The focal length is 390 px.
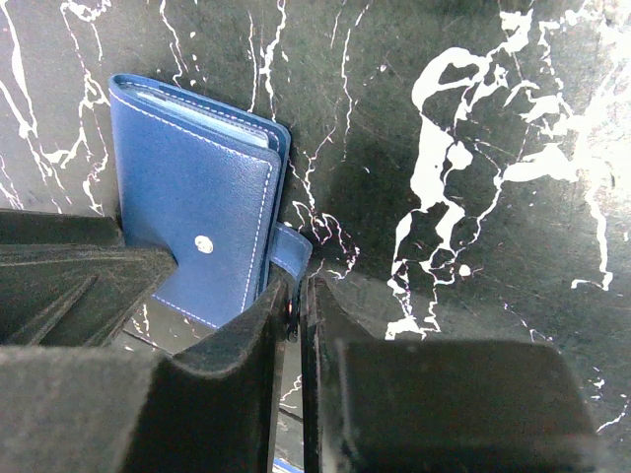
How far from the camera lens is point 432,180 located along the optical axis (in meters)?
0.129

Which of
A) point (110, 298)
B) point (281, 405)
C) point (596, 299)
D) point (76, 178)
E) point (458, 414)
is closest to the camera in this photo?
point (458, 414)

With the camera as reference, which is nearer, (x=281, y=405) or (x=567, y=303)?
(x=567, y=303)

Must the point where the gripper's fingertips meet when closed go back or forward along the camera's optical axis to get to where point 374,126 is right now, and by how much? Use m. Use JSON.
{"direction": "back", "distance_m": 0.022}

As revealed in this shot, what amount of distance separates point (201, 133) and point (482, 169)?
0.308ft

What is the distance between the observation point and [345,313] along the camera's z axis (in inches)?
4.03

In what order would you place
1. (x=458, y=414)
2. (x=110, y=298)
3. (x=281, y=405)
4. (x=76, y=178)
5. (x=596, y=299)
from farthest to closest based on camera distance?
1. (x=281, y=405)
2. (x=76, y=178)
3. (x=110, y=298)
4. (x=596, y=299)
5. (x=458, y=414)

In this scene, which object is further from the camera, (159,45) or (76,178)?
(76,178)

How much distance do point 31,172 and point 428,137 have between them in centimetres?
22.3

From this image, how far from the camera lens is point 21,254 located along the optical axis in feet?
0.415

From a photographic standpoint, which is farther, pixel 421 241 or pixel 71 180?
pixel 71 180

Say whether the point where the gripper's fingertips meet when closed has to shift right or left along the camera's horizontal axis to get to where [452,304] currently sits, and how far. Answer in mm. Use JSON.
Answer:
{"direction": "right", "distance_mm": 61}

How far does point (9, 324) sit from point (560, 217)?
181 millimetres

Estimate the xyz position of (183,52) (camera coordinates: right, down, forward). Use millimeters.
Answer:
(-49, -69, 141)

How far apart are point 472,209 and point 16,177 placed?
25.5cm

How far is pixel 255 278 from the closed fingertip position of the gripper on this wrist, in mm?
23

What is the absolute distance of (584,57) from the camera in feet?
0.317

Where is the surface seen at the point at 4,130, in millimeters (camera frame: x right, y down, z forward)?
(-171, -60, 210)

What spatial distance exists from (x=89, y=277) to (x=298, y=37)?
114 mm

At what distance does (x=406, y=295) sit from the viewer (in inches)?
6.21

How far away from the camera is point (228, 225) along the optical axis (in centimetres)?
15.2

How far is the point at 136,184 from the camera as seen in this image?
6.32 inches

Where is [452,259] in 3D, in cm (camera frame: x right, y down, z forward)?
(5.0, 0.7, 14.1)

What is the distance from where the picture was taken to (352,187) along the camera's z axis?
0.468 feet

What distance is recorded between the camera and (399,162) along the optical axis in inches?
5.12

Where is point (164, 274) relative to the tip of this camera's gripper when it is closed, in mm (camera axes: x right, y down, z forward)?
(-60, -2, 23)

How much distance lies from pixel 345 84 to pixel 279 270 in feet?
0.270
